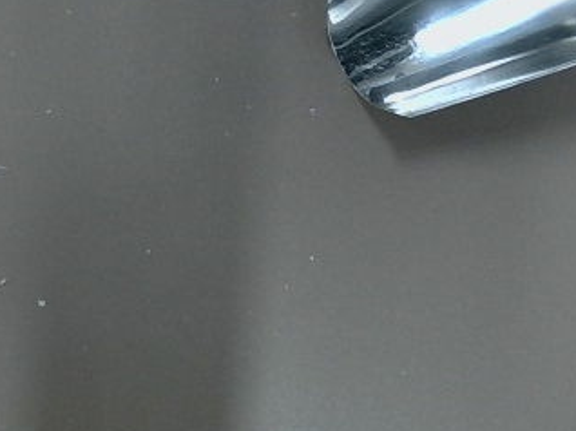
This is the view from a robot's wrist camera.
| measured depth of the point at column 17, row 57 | 0.36 m |
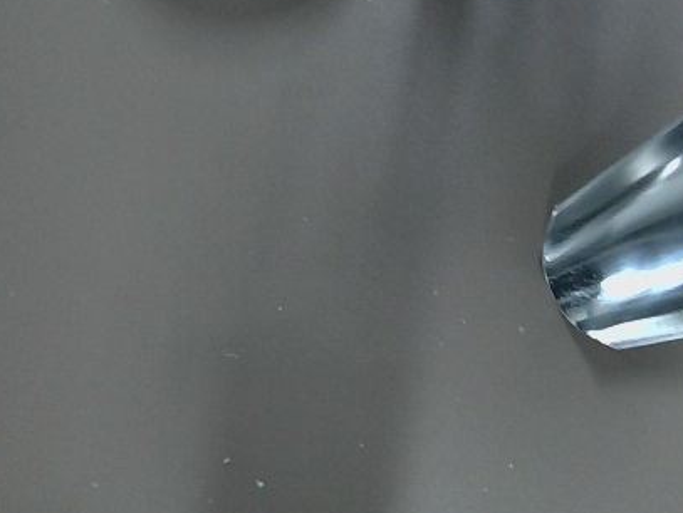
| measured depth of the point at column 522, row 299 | 0.36 m |
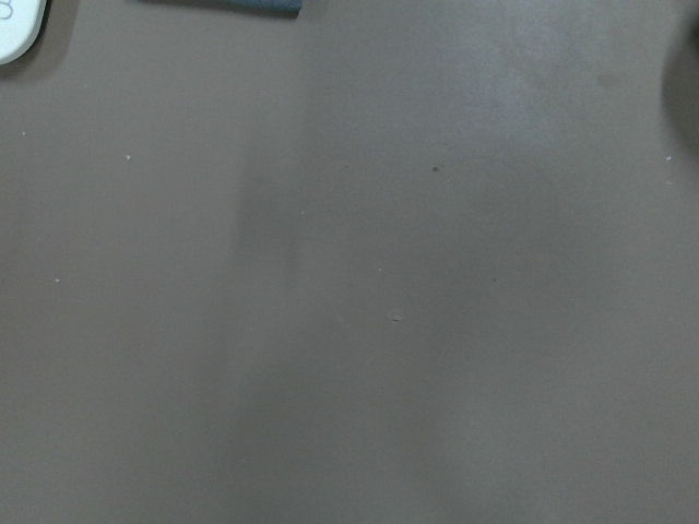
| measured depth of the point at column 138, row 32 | 0.33 m |
